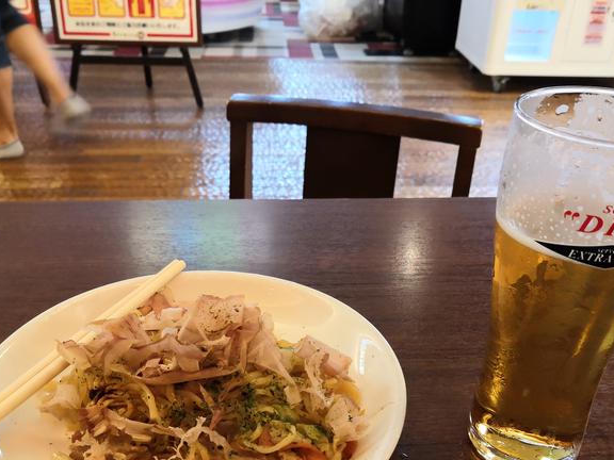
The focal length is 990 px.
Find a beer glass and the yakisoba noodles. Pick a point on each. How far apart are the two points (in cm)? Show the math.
Beer glass: at (574, 259), depth ≈ 44.3 cm
Yakisoba noodles: at (198, 419), depth ≈ 47.8 cm
Gap in the image plane ≈ 18.7 cm
Depth gap = 47.8 - 44.3 = 3.5 cm
Distance = sqrt(gap in the image plane^2 + depth gap^2) = sqrt(18.7^2 + 3.5^2) = 19.0 cm
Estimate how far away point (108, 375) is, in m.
0.499
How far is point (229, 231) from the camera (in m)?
0.704
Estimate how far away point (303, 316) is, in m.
0.589
